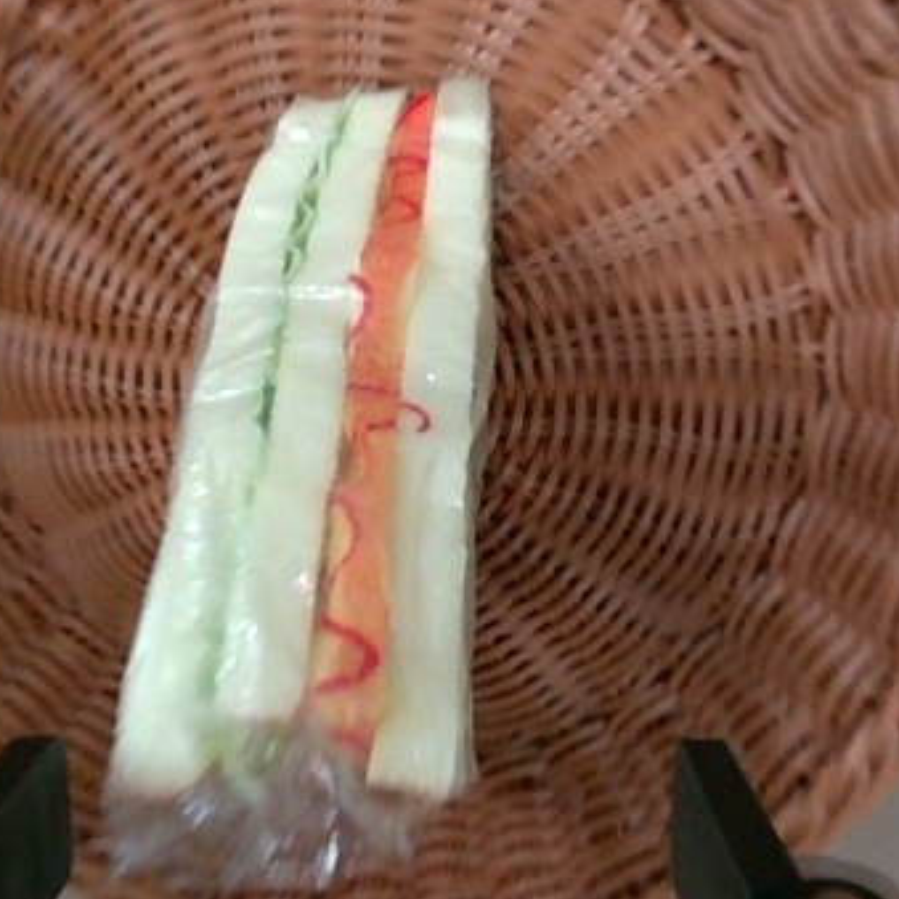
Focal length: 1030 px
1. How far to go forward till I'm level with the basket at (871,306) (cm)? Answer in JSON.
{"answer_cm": 6.8}
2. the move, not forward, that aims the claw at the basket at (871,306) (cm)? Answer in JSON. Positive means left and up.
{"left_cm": -10.1, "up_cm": 6.7}
